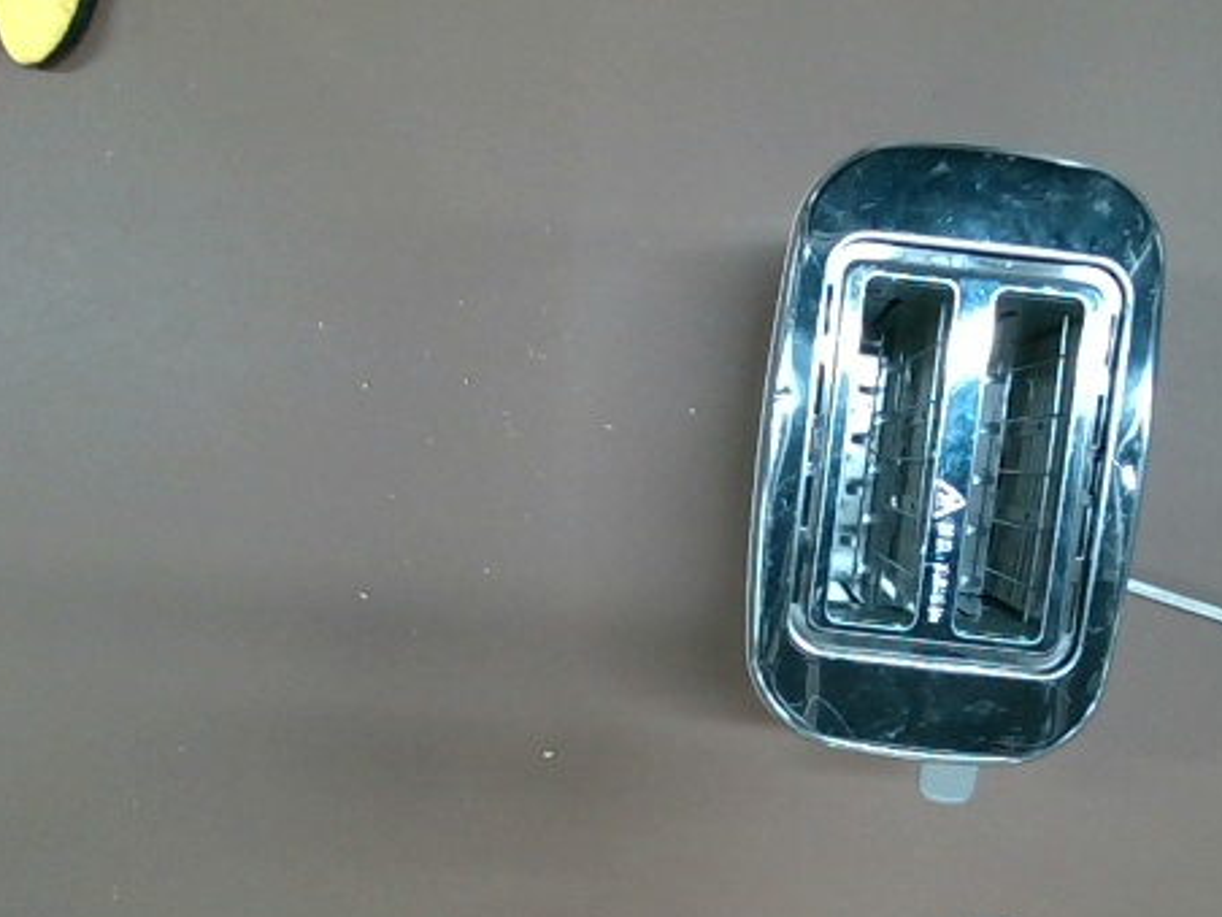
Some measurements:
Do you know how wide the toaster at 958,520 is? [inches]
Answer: 6.0 in
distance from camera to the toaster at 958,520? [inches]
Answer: 16.7 in
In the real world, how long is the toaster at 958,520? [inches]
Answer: 9.6 in
